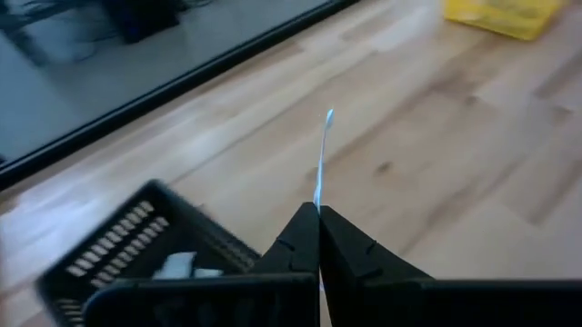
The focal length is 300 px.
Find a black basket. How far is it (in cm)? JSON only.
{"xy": [156, 227], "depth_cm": 27.2}
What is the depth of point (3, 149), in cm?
177.4
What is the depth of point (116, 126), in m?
0.388
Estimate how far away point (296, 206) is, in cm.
28.5
